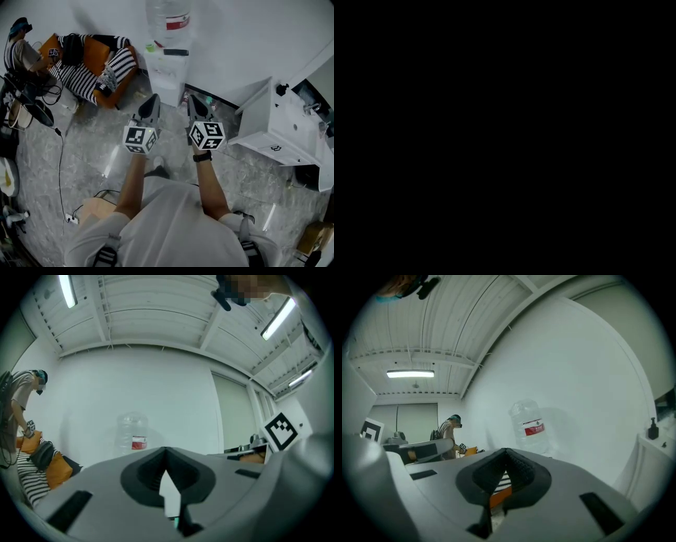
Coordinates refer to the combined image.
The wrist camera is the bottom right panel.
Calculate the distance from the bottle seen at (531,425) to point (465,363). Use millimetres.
1941 mm
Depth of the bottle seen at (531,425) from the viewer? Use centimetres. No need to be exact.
56 cm
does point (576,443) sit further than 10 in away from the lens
Yep
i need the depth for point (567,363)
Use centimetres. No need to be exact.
55 cm
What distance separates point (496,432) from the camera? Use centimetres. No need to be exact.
136 cm
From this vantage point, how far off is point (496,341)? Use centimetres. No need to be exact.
135 cm
